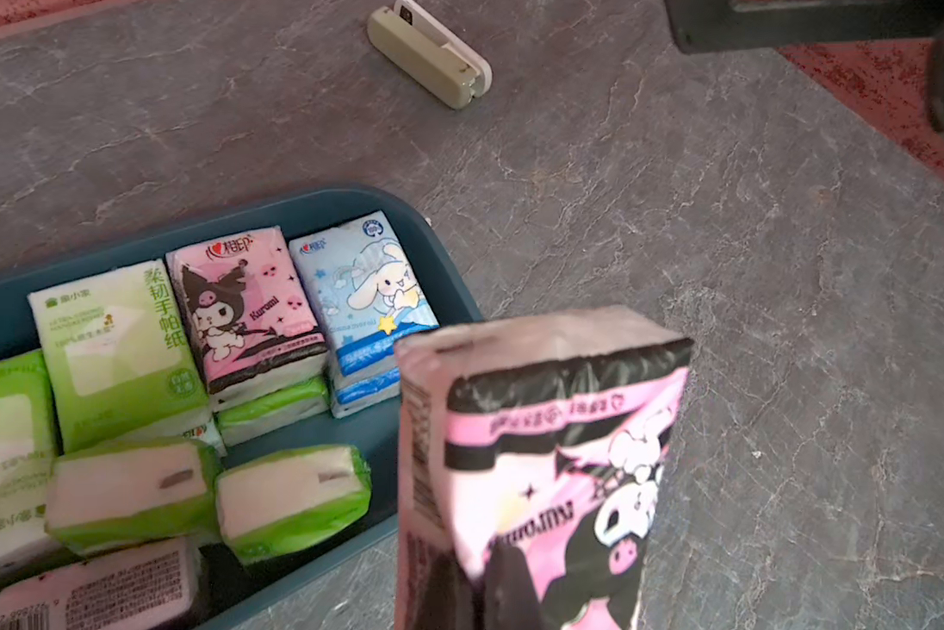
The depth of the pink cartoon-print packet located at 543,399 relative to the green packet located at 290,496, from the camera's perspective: closer.
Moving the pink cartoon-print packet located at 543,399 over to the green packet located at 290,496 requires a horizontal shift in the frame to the left.
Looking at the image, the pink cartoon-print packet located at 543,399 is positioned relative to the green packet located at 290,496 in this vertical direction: up.
